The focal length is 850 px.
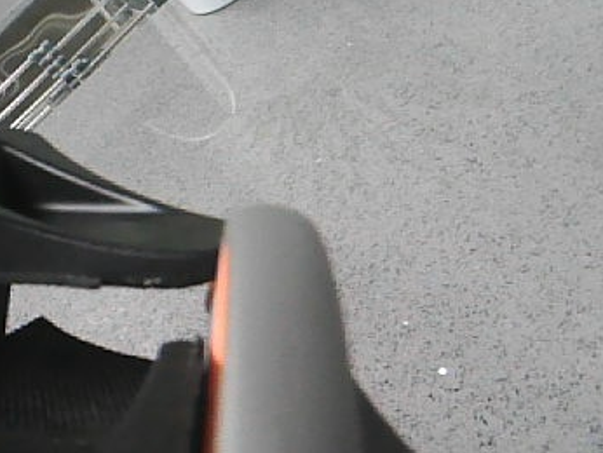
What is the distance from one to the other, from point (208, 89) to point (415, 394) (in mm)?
496

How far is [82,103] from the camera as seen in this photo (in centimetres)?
107.4

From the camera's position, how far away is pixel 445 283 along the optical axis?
52.7 centimetres

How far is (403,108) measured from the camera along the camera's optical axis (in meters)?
0.669

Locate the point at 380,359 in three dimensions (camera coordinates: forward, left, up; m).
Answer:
(0.516, -0.047, -0.079)

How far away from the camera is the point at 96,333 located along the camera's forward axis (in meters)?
0.704

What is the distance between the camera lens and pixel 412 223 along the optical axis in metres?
0.576

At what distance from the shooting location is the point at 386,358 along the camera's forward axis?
0.514 metres

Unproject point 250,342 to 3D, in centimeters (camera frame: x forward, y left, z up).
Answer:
(9.4, 0.6, -1.3)

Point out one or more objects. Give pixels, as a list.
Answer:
- metal rack (60,51)

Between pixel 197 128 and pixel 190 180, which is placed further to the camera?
pixel 197 128

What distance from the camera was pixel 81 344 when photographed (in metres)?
0.213

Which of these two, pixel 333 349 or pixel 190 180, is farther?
pixel 190 180

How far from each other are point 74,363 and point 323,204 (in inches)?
17.60

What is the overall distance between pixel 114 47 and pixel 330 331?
43.69 inches

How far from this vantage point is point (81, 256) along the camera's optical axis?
170 millimetres

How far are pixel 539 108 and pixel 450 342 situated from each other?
0.186 meters

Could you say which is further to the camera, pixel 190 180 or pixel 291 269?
pixel 190 180
